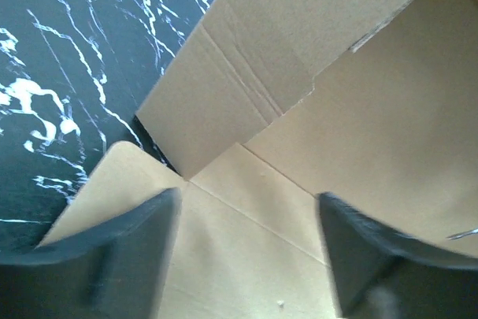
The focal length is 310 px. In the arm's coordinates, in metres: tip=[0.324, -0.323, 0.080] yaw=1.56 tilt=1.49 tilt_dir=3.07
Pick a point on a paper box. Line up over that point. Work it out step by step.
Paper box: pixel (376, 62)
Spot straight below the gripper: (182, 238)
Offset right in the picture ≈ 0.058 m
Offset up in the picture ≈ 0.092 m
Picture right, in the arm's axes = (cos(yaw), sin(yaw)) = (cos(1.56), sin(1.56)) = (0.011, 1.000)
Picture up, in the arm's axes = (-sin(yaw), cos(yaw)) = (-1.000, 0.011)
Move = offset right * picture right + offset up * picture up = 0.058 * (0.011, 1.000) + 0.092 * (-1.000, 0.011) = (-0.091, 0.059) m
Target = tip + move = (0.324, -0.323) + (-0.091, 0.059) = (0.233, -0.264) m
Length of the move = sqrt((-0.091)^2 + 0.059^2) = 0.108 m
Already lined up (within 0.02 m)? 0.108 >= 0.02, so no
